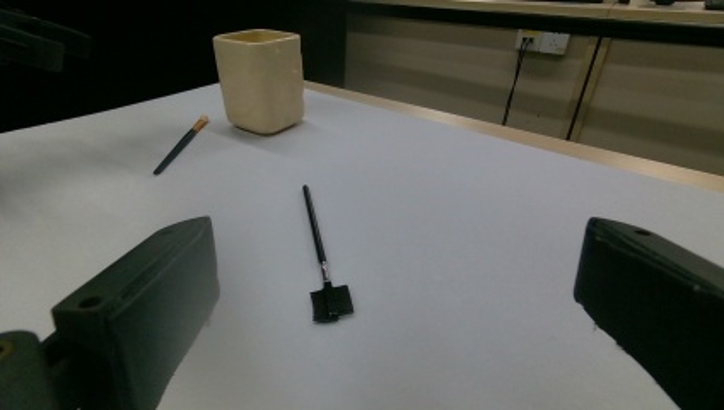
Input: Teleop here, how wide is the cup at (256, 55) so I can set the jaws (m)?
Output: My estimate is 0.099 m.
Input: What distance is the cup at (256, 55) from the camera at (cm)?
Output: I'd estimate 40.6 cm.
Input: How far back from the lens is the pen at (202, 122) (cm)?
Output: Estimated at 49.6 cm.
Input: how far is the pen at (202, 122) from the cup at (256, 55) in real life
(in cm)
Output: Roughly 14.3 cm in a straight line.
